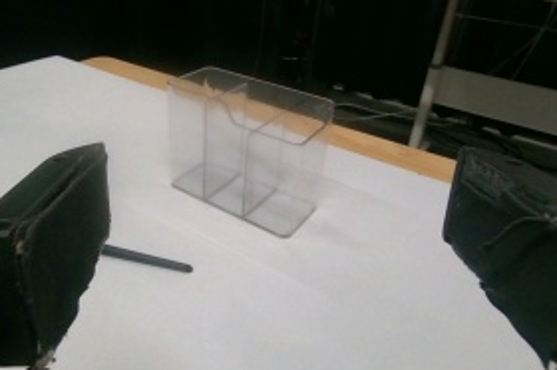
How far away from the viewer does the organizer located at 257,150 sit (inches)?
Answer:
Maybe 12.9 inches.
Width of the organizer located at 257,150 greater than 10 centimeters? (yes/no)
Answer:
yes
